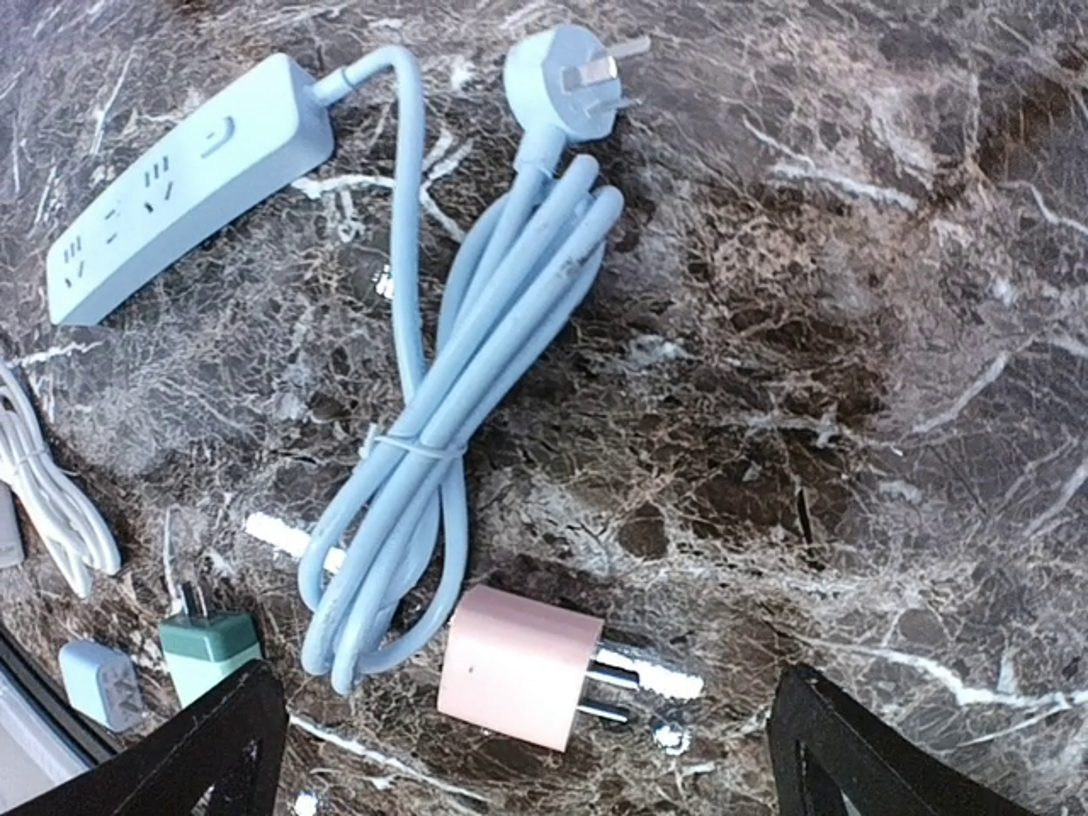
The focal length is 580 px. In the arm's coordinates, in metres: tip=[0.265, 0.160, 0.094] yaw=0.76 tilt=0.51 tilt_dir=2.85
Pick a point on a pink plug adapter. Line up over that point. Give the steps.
Pink plug adapter: pixel (519, 663)
Going straight down, the gripper lands at: (603, 573)
Offset right in the image ≈ -0.019 m
Offset up in the image ≈ -0.020 m
Image right, in the arm's axes = (cos(yaw), sin(yaw)) = (cos(0.76), sin(0.76)) = (0.725, 0.689)
Image up, in the arm's axes = (-sin(yaw), cos(yaw)) = (-0.689, 0.725)
Move = offset right × image right + offset up × image up = -0.019 × (0.725, 0.689) + (-0.020) × (-0.689, 0.725) = (0.000, -0.028) m
Goal = tip + move = (0.265, 0.160) + (0.000, -0.028) = (0.265, 0.132) m
Distance to move = √(0.000² + (-0.028)²) = 0.028 m
Lined up to begin with (within 0.02 m)? 0.028 ≥ 0.02, so no
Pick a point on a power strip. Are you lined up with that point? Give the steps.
Power strip: pixel (262, 131)
Going straight down, the gripper lands at: (603, 573)
Offset right in the image ≈ -0.113 m
Offset up in the image ≈ 0.151 m
Image right, in the arm's axes = (cos(yaw), sin(yaw)) = (cos(0.76), sin(0.76)) = (0.725, 0.689)
Image up, in the arm's axes = (-sin(yaw), cos(yaw)) = (-0.689, 0.725)
Move = offset right × image right + offset up × image up = -0.113 × (0.725, 0.689) + 0.151 × (-0.689, 0.725) = (-0.186, 0.032) m
Goal = tip + move = (0.265, 0.160) + (-0.186, 0.032) = (0.079, 0.192) m
Distance to move = √((-0.186)² + 0.032²) = 0.189 m
Lined up (within 0.02 m)? 0.189 ≥ 0.02, so no
